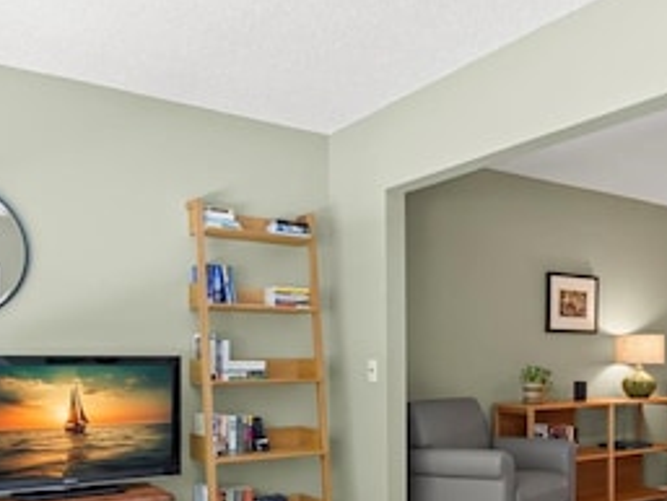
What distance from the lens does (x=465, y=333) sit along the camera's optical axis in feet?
17.4

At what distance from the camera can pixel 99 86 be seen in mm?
4207

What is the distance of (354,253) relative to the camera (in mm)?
4532

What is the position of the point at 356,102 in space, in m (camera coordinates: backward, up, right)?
(-4.25, 0.77, 0.15)

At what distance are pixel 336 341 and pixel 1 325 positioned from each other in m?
1.74

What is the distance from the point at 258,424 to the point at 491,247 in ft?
7.39

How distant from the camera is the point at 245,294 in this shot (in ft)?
14.5

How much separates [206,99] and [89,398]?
1657mm

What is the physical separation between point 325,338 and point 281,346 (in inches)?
11.0

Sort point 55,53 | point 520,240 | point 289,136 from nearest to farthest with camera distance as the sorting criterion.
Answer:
point 55,53 < point 289,136 < point 520,240

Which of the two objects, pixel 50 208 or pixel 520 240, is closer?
pixel 50 208

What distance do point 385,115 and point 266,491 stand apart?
222cm

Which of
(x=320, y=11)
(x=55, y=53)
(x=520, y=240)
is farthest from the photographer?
(x=520, y=240)

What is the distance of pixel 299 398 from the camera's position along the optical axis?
14.9ft

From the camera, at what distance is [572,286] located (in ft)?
19.1

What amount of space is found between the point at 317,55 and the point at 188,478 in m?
2.27

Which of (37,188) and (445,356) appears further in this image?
(445,356)

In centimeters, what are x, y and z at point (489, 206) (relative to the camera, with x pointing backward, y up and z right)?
(-549, 31, 114)

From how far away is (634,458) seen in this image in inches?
233

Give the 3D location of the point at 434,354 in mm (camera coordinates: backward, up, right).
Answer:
(-5163, -716, 708)

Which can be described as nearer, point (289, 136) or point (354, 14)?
point (354, 14)

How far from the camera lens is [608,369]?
19.7 feet

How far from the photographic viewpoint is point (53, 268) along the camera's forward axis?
13.1 feet
